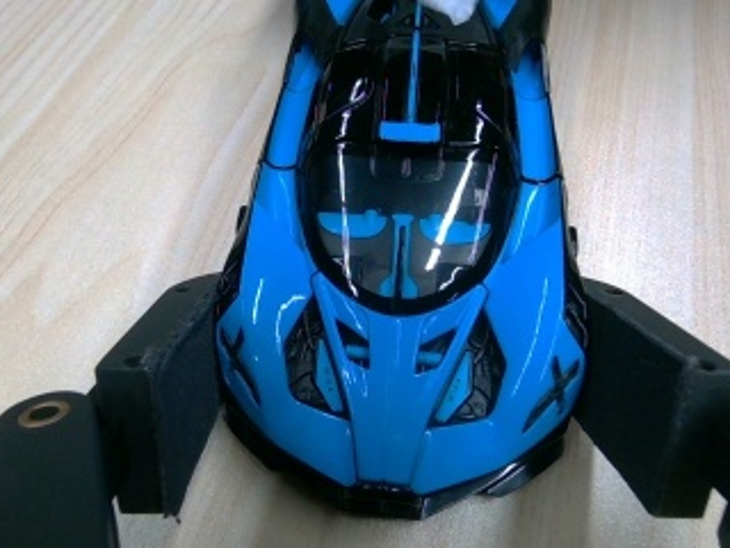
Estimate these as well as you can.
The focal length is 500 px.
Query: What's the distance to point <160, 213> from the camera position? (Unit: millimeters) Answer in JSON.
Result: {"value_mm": 127}
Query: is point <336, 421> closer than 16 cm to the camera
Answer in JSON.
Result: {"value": true}
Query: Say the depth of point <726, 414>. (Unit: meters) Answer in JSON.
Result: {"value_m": 0.064}
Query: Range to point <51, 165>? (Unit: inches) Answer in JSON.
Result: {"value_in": 5.3}
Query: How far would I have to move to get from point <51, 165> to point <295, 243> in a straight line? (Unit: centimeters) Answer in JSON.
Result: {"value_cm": 9.6}
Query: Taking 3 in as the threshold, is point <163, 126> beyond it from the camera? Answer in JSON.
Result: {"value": true}
